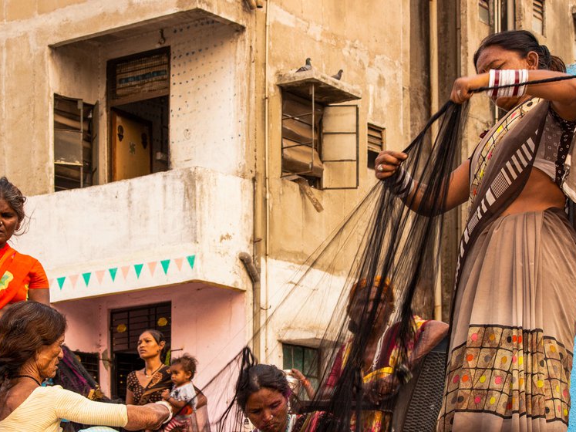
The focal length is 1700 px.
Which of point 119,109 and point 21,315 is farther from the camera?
point 119,109

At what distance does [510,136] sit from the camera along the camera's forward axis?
624 cm

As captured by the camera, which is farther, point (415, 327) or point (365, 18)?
point (365, 18)

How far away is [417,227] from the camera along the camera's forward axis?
257 inches

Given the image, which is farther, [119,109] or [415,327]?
[119,109]

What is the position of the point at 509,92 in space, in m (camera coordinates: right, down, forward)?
(0.76, -0.43, 5.86)

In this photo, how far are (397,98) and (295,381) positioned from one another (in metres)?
18.5

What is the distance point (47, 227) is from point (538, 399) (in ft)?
55.7

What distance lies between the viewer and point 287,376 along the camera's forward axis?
7501 millimetres

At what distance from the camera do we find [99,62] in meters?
23.7

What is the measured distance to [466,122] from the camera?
22.0 ft

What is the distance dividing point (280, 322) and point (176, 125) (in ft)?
46.0

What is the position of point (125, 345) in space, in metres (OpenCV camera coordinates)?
(-2.14, 1.71, 22.41)

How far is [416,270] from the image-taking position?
6375 millimetres

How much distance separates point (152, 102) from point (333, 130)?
110 inches

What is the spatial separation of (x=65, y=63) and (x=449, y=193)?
17235 mm

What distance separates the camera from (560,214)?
617cm

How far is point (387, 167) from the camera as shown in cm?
652

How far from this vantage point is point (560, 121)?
19.7 feet

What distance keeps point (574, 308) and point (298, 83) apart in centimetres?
1606

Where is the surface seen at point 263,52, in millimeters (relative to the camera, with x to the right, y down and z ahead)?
(-320, -2123, 22064)
